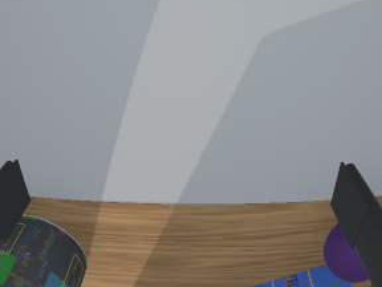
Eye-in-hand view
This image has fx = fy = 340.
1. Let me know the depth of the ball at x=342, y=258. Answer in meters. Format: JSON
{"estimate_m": 0.162}
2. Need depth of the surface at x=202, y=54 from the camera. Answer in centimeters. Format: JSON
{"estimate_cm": 14.2}
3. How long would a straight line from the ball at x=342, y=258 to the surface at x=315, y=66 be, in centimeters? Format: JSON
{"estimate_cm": 10.3}
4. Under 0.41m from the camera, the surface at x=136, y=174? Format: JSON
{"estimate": true}
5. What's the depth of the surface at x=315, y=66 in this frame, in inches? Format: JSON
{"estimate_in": 5.6}
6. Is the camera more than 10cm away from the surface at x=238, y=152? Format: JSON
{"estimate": true}
